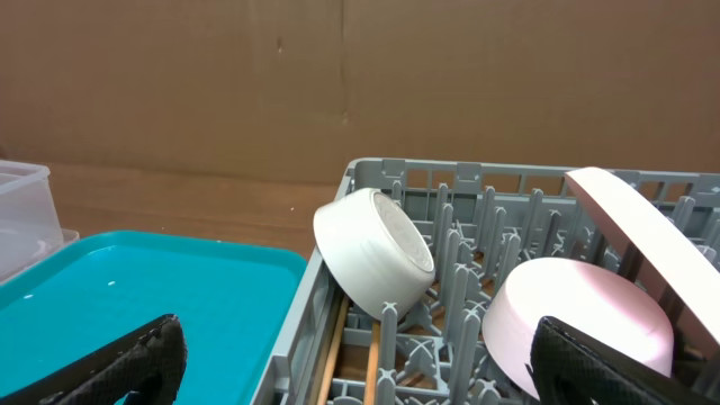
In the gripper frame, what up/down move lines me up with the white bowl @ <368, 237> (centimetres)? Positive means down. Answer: +6.6
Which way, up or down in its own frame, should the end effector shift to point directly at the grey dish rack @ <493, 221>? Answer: down
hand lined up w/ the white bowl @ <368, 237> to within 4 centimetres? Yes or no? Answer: No
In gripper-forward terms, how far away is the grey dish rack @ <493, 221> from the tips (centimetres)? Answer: 30.8
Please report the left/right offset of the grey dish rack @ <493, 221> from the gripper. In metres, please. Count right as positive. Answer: +0.158
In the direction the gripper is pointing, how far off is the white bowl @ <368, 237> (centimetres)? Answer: 16.3
